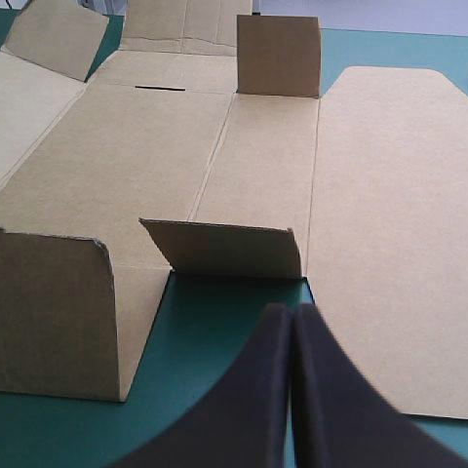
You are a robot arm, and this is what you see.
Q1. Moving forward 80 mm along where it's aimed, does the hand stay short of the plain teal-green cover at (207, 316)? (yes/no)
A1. Yes

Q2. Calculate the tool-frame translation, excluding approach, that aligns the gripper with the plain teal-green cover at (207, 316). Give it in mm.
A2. 55 mm to the left / 107 mm down

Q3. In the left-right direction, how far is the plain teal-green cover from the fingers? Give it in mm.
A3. 55 mm to the left

